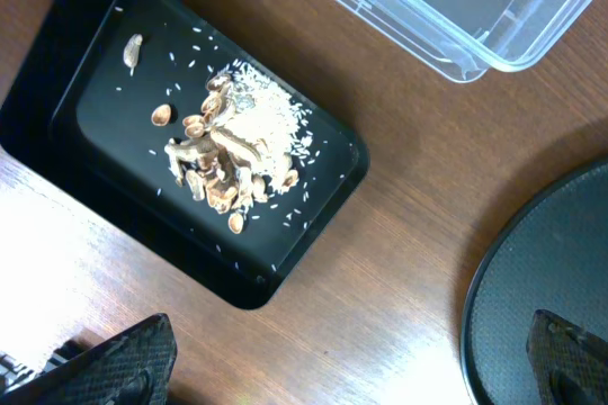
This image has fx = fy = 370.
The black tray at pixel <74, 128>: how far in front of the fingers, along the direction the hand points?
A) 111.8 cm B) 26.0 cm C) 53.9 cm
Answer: B
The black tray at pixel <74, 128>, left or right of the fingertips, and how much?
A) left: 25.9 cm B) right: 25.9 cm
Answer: A
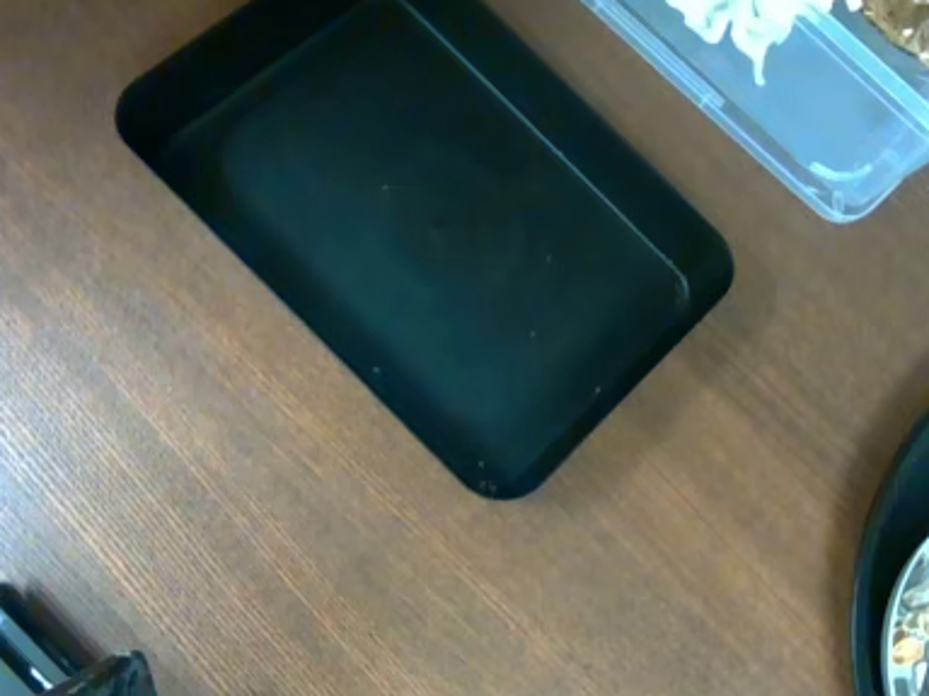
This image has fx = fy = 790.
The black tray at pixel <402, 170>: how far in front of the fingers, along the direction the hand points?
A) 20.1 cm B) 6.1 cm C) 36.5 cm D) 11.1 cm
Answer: C
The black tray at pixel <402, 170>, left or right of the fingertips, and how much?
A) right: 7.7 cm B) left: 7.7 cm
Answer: B
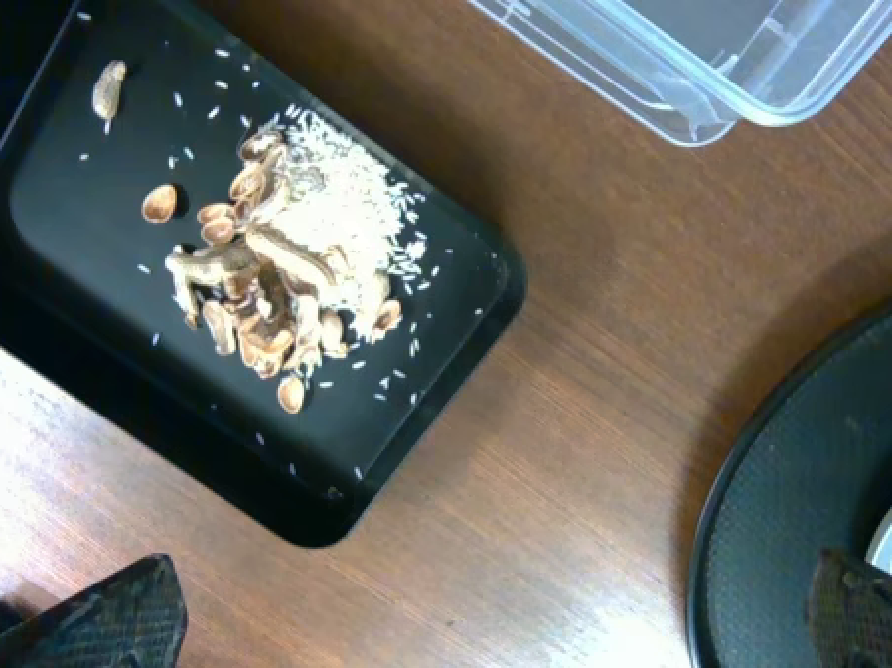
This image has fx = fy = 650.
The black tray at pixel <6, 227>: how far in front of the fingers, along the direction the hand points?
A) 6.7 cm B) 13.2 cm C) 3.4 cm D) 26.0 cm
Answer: D
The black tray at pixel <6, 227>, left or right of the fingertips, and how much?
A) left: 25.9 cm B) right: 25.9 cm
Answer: A
